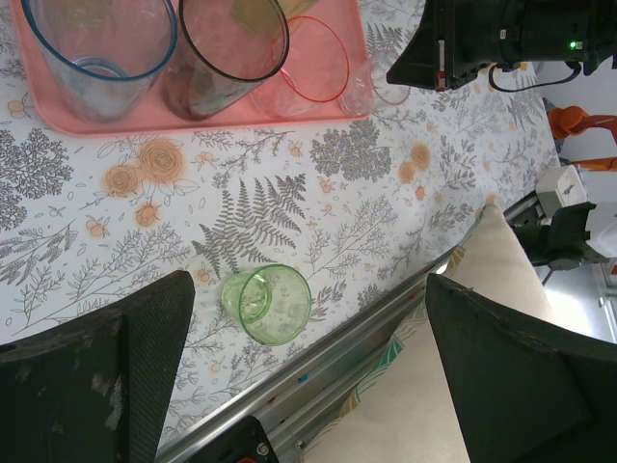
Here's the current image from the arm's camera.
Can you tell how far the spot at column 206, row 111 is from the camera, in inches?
That's 13.8 in.
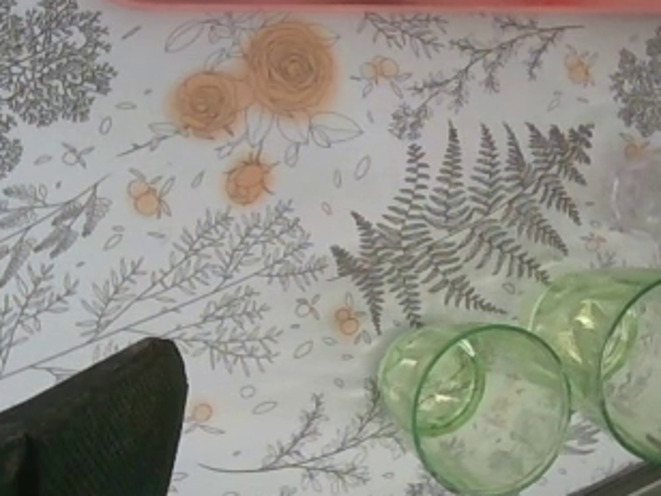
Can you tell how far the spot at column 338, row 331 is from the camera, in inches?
That's 16.1 in.
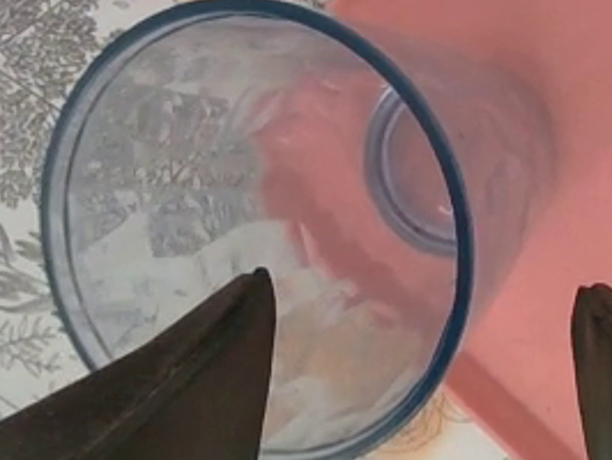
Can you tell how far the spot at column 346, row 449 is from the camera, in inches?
That's 6.2 in.
